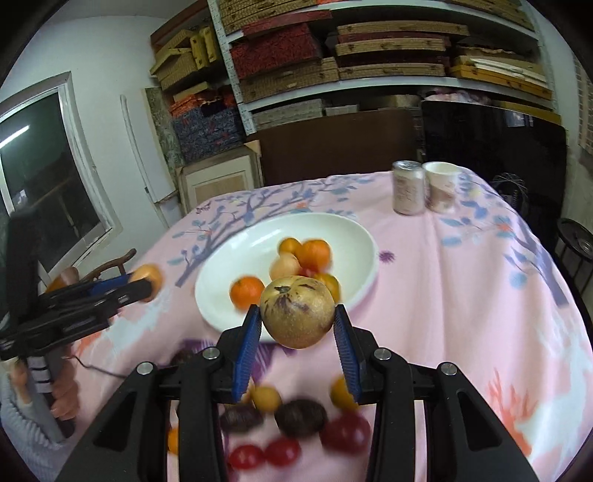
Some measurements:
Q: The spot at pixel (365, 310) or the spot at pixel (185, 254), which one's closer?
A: The spot at pixel (365, 310)
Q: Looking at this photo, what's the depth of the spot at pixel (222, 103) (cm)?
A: Approx. 125.8 cm
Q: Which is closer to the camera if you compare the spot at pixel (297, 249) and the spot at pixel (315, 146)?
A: The spot at pixel (297, 249)
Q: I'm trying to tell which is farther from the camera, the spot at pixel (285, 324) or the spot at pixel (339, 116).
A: The spot at pixel (339, 116)
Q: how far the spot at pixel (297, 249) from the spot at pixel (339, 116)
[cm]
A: Approx. 95.8 cm
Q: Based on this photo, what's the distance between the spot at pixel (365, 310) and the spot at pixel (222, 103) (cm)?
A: Approx. 160.2 cm
